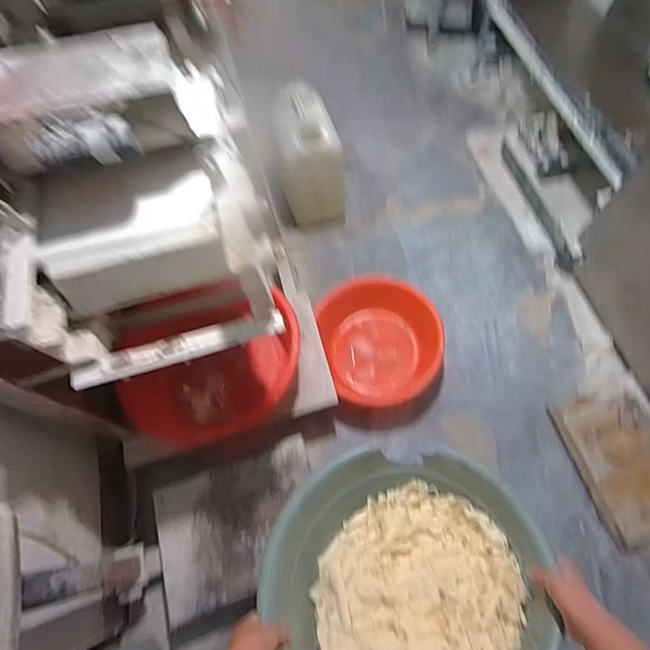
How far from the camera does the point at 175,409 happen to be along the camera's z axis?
1.236 meters

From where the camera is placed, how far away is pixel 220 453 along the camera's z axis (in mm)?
1260

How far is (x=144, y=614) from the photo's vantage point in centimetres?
121.8

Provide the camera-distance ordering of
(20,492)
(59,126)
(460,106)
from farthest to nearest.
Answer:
1. (460,106)
2. (20,492)
3. (59,126)

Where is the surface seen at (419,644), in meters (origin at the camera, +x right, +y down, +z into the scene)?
(0.148, 0.484, 0.646)

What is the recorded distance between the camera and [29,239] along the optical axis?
73.9 centimetres

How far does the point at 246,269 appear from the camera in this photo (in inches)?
27.31

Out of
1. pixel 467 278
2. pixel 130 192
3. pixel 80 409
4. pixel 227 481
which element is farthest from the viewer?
pixel 467 278

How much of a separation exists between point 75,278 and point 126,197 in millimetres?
168

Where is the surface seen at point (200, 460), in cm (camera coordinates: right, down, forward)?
(-34.4, 38.2, 125.6)

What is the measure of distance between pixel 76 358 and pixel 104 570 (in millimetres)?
508

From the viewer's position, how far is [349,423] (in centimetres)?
137.9

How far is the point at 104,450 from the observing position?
1.211 m

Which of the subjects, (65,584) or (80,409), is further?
(80,409)

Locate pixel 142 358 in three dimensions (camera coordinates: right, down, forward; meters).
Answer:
(-0.337, 0.060, 0.834)

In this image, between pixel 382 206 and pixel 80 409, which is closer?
pixel 80 409

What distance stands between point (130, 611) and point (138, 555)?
173 millimetres

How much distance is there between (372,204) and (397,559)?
1.363 metres

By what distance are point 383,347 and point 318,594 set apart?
0.861 meters

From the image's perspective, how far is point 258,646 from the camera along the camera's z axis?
55.2 cm

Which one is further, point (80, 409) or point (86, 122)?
point (80, 409)

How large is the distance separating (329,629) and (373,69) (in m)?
2.400

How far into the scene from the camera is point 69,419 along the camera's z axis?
102.0 cm
